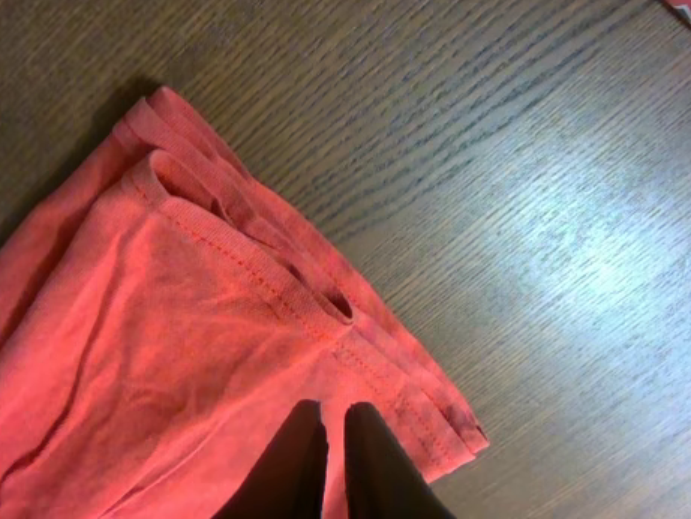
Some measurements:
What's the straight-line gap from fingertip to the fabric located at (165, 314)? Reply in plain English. I'd put it at 9.9 cm.
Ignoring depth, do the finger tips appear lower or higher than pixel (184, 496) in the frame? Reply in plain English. In the frame, the finger tips appear higher than pixel (184, 496).
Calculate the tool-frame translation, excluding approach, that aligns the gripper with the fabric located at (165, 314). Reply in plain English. It's 6.0 cm to the left and 2.2 cm down.
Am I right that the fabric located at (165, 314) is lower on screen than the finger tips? No.
